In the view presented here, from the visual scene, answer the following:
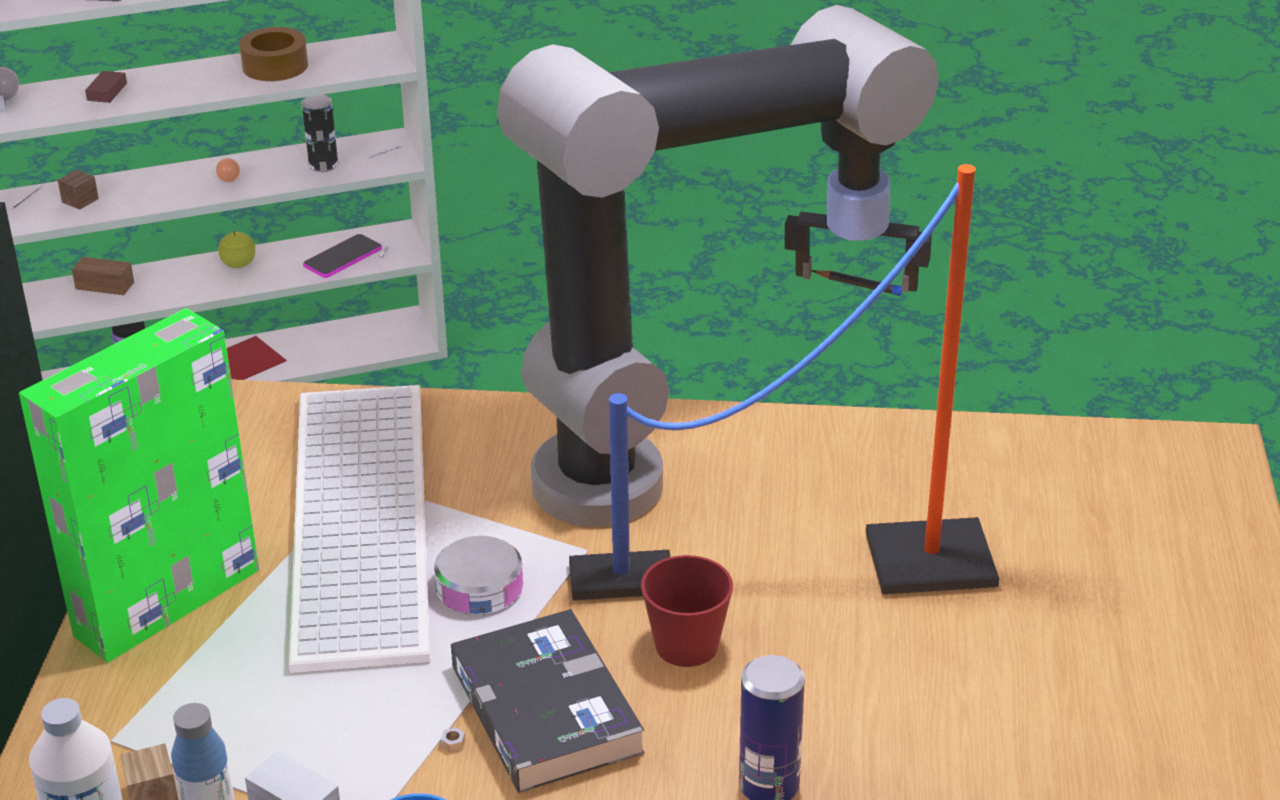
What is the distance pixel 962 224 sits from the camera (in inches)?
72.99

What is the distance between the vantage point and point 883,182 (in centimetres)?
217.6

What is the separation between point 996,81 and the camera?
4.956 metres

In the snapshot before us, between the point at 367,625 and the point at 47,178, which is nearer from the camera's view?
the point at 367,625

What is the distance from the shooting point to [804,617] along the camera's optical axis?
2025 mm

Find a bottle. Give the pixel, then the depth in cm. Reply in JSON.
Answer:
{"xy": [199, 756], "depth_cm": 173.6}

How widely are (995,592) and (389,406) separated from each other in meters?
0.678

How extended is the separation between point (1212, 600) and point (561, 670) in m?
0.636

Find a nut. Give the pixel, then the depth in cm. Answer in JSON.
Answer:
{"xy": [453, 735], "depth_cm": 189.4}

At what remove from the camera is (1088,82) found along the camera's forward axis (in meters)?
4.947

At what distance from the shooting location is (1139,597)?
6.706 feet

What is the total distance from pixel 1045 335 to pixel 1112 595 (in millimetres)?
2097

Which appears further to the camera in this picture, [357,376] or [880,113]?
[357,376]

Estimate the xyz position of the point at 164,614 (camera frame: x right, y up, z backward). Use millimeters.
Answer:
(-452, -204, -2012)

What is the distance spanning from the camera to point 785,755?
5.874 feet

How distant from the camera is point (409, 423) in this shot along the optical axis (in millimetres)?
2253

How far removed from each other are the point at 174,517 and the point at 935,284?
2519 millimetres

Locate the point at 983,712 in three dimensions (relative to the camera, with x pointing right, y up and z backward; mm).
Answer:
(311, -283, -1918)

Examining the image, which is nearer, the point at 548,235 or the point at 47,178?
the point at 548,235
